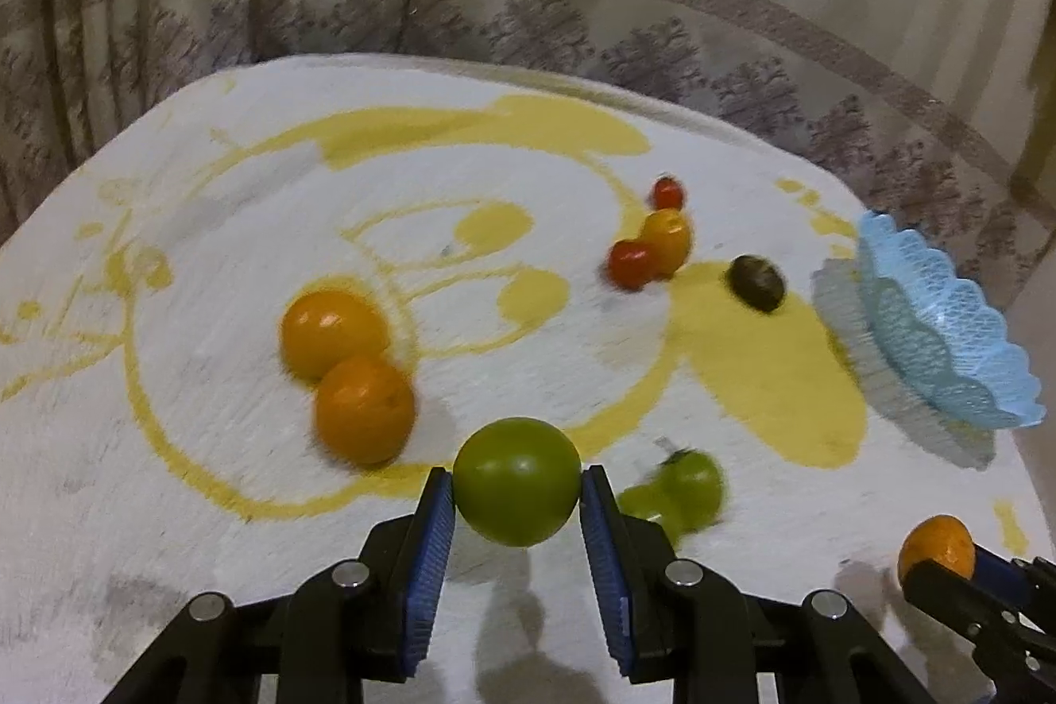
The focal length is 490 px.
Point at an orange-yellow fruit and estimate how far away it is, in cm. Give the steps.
Location: (365, 400)
Endpoints: (365, 355), (365, 466)
Size in the image = 466 - 355 = 111 px
Physical size ≈ 3.9 cm
Distance = focal length · physical size / size in the image = 490 · 3.9 / 111 = 17.2 cm
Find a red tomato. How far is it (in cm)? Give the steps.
Location: (630, 267)
Endpoints: (632, 240), (632, 290)
Size in the image = 290 - 240 = 50 px
Physical size ≈ 2.8 cm
Distance = focal length · physical size / size in the image = 490 · 2.8 / 50 = 27.4 cm
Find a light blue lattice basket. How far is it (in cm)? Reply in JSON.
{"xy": [934, 328], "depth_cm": 19.9}
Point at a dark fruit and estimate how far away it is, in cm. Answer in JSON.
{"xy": [753, 277], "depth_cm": 28.0}
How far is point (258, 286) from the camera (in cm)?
21.5
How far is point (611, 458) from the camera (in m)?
0.20
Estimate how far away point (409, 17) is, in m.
0.46
